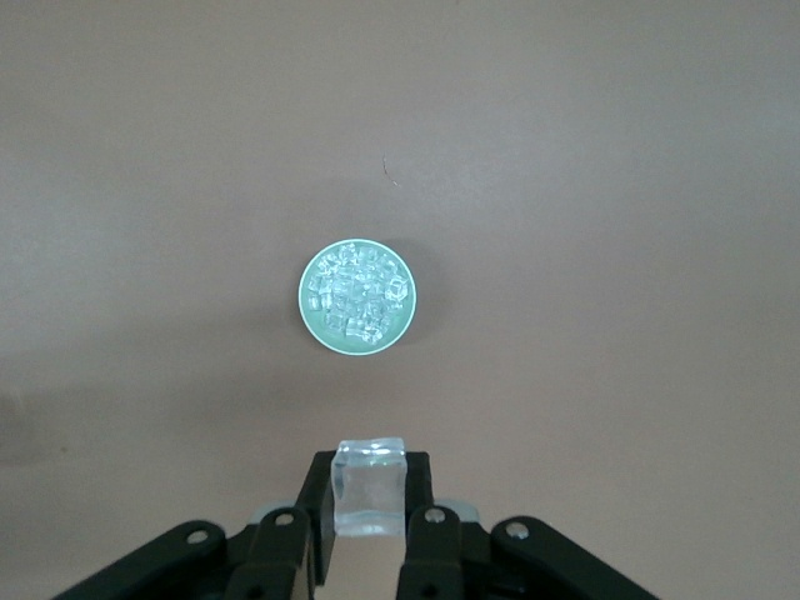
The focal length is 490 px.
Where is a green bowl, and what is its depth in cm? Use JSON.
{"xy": [306, 300], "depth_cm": 56.6}
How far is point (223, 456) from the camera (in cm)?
63.2
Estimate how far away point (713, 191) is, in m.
0.60
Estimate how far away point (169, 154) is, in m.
0.58
